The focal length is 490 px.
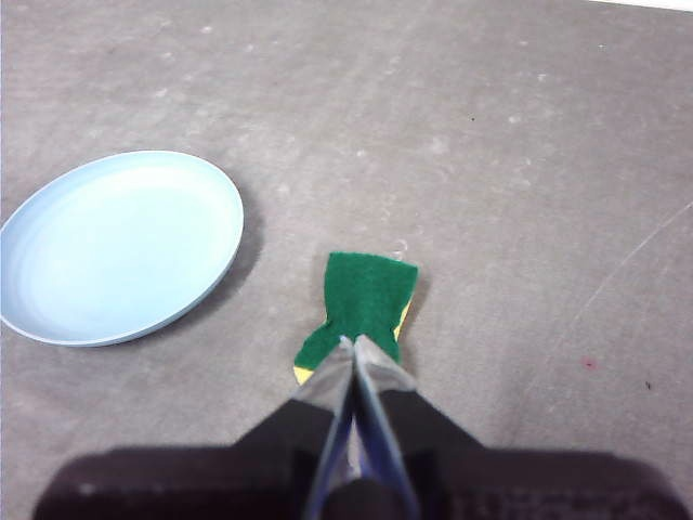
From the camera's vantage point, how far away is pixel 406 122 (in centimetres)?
50.5

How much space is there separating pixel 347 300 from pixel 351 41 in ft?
1.315

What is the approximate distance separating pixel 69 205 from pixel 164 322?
180mm

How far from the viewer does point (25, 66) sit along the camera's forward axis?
609 millimetres

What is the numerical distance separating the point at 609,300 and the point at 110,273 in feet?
1.269

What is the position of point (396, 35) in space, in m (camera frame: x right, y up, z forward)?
(0.052, 0.279, 0.611)

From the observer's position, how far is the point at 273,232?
423 mm

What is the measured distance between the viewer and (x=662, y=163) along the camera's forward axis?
1.472 ft

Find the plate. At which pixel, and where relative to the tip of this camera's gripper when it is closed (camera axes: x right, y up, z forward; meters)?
[120,244], offset (-0.198, 0.038, 0.281)

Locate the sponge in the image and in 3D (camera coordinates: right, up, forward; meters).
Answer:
[363, 304], at (0.006, -0.032, 0.333)

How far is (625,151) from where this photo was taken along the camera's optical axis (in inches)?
18.13

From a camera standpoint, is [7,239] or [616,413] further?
[7,239]

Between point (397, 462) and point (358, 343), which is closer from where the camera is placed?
point (397, 462)

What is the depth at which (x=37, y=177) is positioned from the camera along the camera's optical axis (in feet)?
1.579

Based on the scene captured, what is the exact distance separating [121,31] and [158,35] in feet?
0.176

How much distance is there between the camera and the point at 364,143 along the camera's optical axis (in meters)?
0.489

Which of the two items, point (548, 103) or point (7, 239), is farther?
point (548, 103)

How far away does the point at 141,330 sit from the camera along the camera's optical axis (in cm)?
33.5

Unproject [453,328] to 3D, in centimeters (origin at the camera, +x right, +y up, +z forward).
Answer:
(7.2, -5.1, 35.7)
